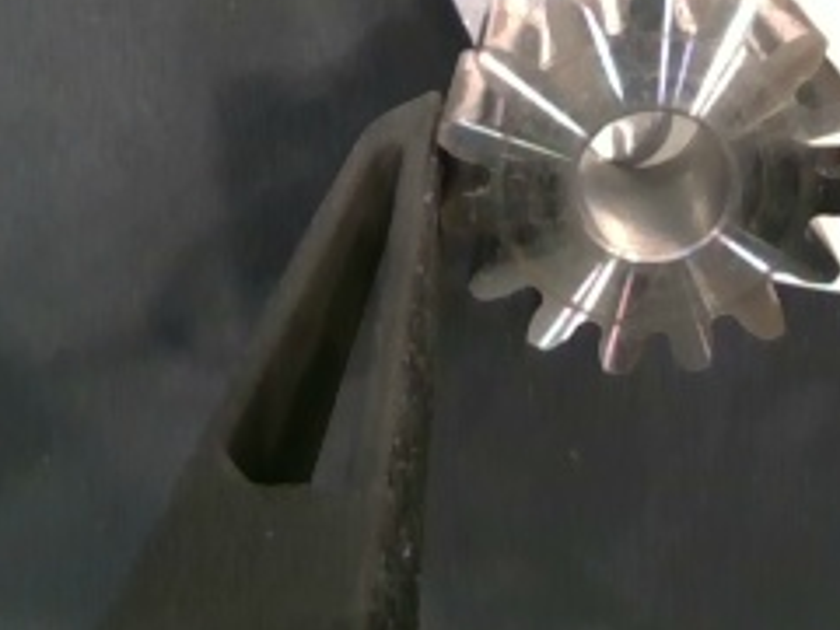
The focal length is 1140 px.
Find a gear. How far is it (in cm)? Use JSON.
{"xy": [649, 106], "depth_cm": 10.4}
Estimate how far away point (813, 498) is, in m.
0.19
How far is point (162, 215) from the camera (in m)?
0.17
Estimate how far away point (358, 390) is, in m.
0.16
